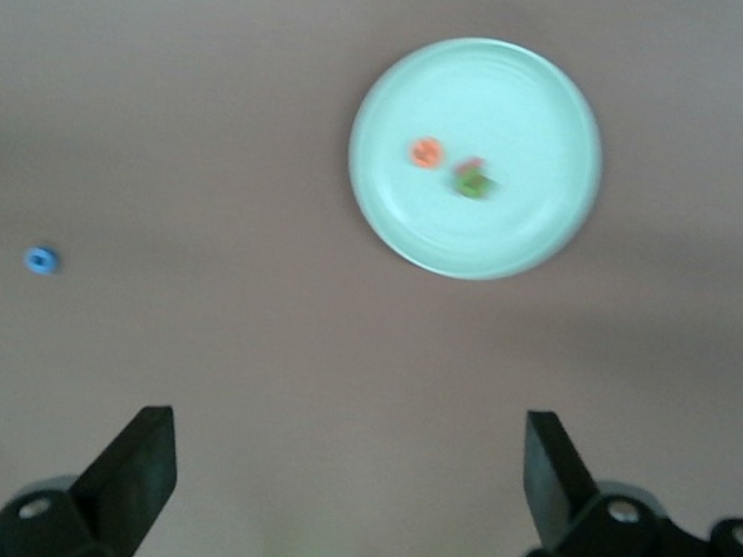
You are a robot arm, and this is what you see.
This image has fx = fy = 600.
What advance is still needed to bring the fingertips level with the mint-green plate located at (514, 236)?
a. 227 millimetres
b. 147 millimetres
c. 540 millimetres
d. 350 millimetres
Answer:
d.
How far must the arm move sideways so the gripper is aligned with the mint-green plate located at (514, 236)?
a. 117 millimetres to the right
b. 117 millimetres to the left
Answer:
a.
